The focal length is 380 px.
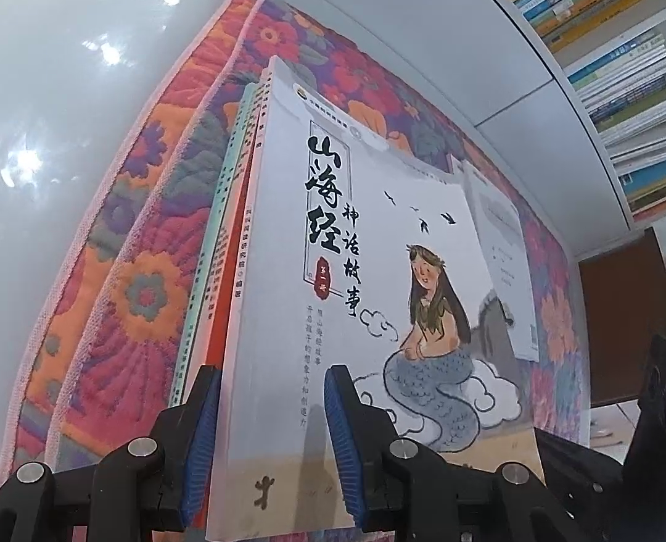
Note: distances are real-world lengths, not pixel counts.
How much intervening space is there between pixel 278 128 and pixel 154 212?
7.7 centimetres

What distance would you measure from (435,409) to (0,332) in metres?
0.204

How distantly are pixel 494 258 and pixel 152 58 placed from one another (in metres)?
0.381

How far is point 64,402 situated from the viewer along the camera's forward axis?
12.6cm

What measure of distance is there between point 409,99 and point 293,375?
0.393 m

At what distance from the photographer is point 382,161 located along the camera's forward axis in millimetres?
232

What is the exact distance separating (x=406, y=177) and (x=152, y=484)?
22.3 cm

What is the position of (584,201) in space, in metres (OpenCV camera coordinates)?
(0.541, -0.145, 0.669)

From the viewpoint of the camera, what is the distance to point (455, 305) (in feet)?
0.687

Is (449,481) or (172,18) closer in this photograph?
(449,481)

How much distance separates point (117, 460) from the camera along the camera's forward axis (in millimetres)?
65

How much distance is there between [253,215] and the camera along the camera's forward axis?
0.146 m

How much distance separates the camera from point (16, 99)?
0.479 feet

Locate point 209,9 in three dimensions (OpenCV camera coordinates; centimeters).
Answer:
(-9.8, -23.2, 26.4)

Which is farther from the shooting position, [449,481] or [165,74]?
[165,74]

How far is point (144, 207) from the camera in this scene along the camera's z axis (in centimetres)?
17.7

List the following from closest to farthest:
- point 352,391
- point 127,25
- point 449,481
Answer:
point 449,481 < point 352,391 < point 127,25

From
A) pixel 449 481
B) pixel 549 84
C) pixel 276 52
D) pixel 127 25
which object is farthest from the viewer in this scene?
pixel 549 84

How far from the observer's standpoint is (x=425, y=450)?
0.079m

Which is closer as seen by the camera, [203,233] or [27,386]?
[27,386]

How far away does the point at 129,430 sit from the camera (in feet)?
0.453

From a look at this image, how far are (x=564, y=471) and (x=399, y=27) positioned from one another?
521 millimetres

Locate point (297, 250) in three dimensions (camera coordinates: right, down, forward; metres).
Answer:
(-0.014, -0.008, 0.155)
